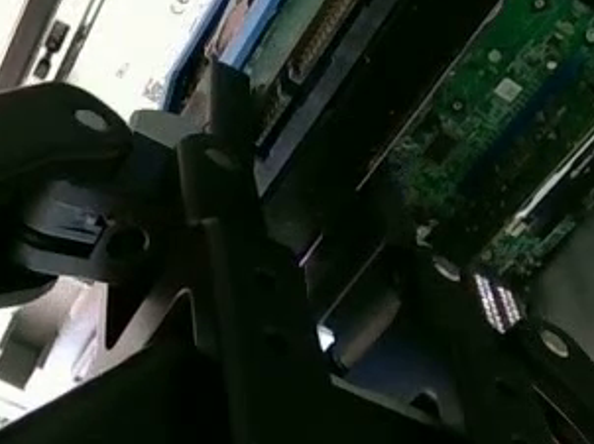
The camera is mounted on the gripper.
(1) Which lies at the greater depth: pixel (x=512, y=6) or pixel (x=242, y=175)?
Solution: pixel (x=512, y=6)
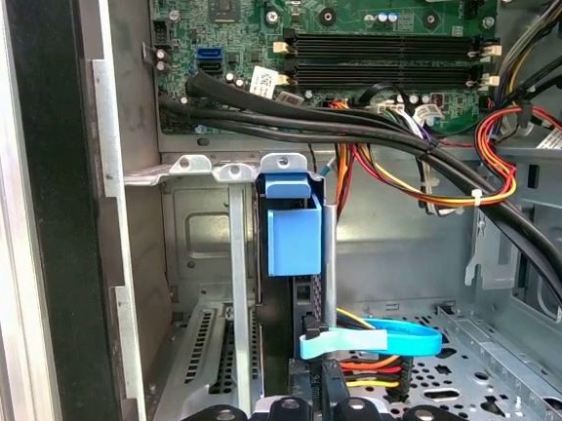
(2) Which lies at the greater depth: pixel (x=186, y=252) or pixel (x=159, y=37)?
Solution: pixel (x=186, y=252)
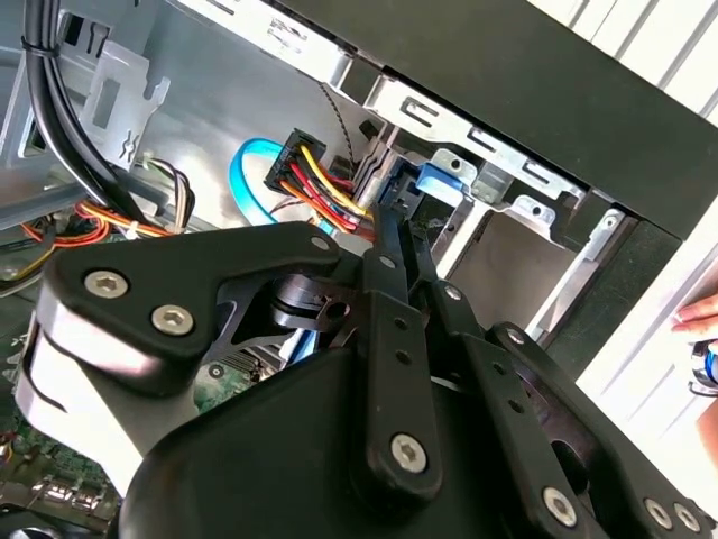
(3) Which lies at the greater depth: pixel (x=258, y=97) or pixel (x=68, y=425)?
Solution: pixel (x=258, y=97)
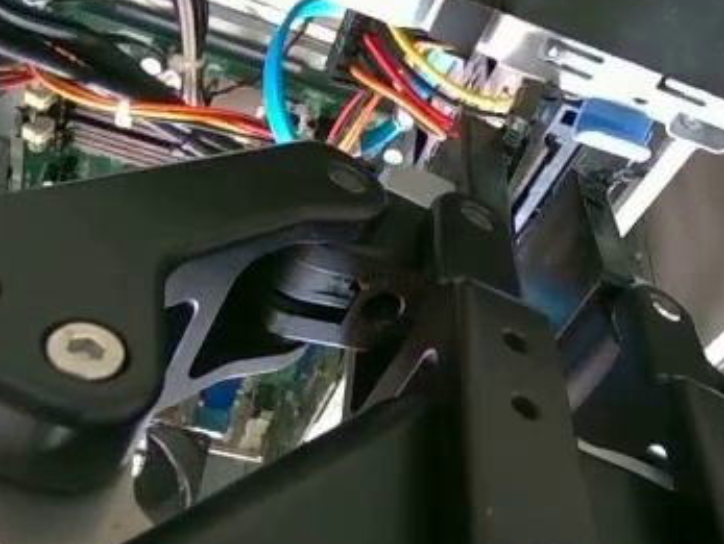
(4) Which lies at the greater depth: pixel (x=704, y=1) or pixel (x=44, y=515)?
Solution: pixel (x=704, y=1)
